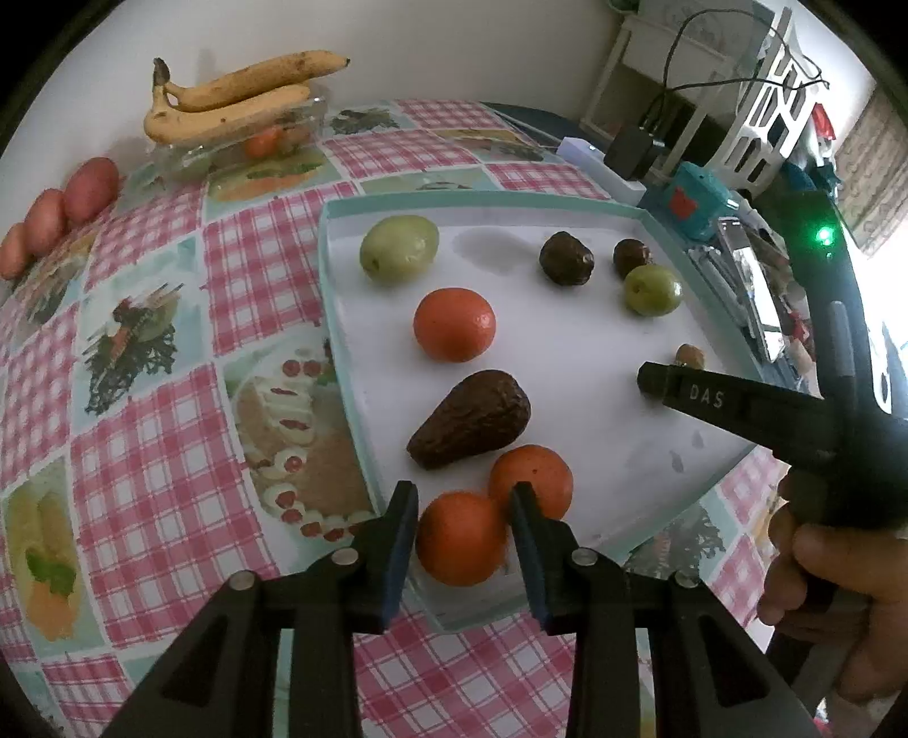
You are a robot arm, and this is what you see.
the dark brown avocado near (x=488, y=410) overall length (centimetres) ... 5.3
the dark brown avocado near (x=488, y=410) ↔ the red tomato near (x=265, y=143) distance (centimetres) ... 33.2
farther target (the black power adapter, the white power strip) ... white power strip
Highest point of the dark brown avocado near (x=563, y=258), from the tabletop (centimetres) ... 3.2
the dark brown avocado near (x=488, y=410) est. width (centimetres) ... 2.9
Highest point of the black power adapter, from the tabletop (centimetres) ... 8.9
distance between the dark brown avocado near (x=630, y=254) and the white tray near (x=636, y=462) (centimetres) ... 16.1
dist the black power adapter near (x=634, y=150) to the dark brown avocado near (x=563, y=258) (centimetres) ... 23.4
